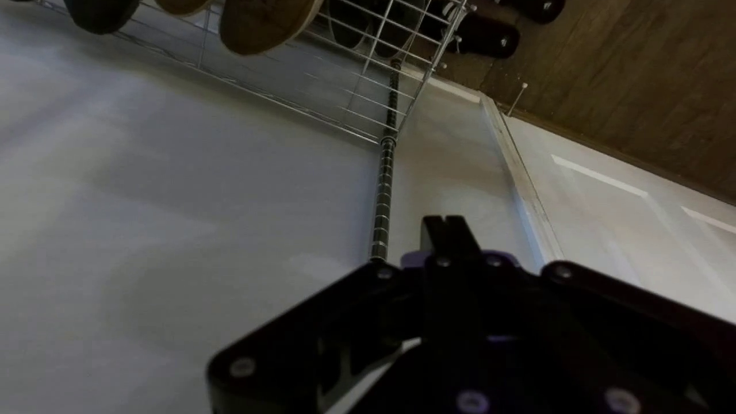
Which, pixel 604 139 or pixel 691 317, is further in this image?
pixel 604 139

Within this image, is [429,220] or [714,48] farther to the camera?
[714,48]

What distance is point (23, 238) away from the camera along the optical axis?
1.219 ft

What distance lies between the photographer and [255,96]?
2.359 ft

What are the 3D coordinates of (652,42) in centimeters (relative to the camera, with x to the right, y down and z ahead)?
(75.6, -44.6, 112.9)

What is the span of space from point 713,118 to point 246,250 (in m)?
1.405

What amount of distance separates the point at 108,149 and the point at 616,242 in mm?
859

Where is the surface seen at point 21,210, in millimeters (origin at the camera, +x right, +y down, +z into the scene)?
(-323, 2, 392)

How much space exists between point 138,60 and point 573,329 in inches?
29.93

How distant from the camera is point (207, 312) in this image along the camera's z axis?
0.376 meters

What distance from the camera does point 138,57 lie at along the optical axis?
67.9 cm

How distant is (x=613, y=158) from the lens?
1.275m

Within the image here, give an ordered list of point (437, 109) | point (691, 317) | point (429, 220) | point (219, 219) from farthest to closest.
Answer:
1. point (437, 109)
2. point (219, 219)
3. point (429, 220)
4. point (691, 317)

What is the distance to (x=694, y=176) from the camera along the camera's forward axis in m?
1.330

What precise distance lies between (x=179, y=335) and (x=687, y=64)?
1393 millimetres

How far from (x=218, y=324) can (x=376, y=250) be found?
0.598 ft

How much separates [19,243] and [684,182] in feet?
5.324

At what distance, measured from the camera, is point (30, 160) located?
441mm

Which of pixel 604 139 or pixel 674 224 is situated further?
pixel 604 139

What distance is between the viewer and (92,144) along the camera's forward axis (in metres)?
0.491

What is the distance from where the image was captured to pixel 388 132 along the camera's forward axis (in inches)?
28.55

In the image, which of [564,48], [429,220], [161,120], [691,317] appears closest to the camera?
[691,317]

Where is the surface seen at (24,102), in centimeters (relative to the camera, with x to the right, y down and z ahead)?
(-41.2, -12.7, 50.4)
